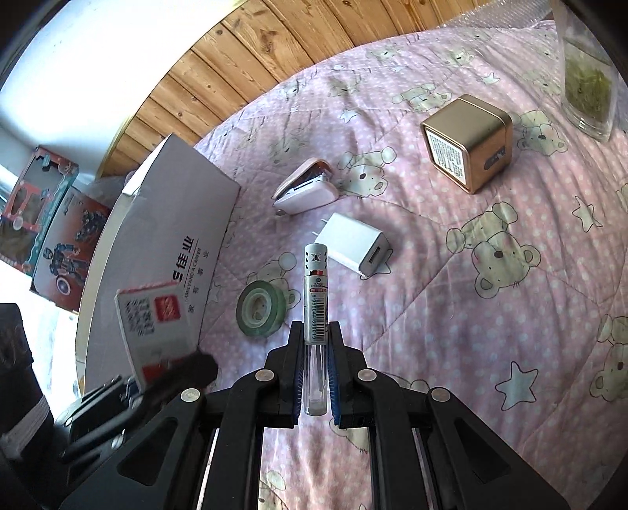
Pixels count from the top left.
> Tell me how far into the scene point (481, 334) sits, measured from the camera. Measure in centimeters.
10.8 cm
> Find out if point (243, 215) is farther than 37 cm from the camera
nope
> Tell me if point (501, 148) is farther away than point (210, 88).
nope
> Straight-line distance, point (243, 215) to point (368, 462)? Measure in centimeters.
26.6 cm
> Can you tell how far point (357, 111) is from the camera? Measure in centimeters.
23.4 cm
> Which one's nearer, point (338, 146) or point (368, 462)?
point (368, 462)
